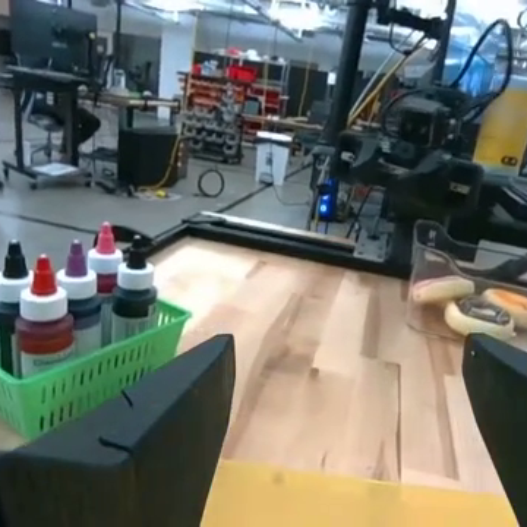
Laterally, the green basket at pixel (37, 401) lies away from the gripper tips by 18.5cm to the left.
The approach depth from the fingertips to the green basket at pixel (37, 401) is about 15.7cm.
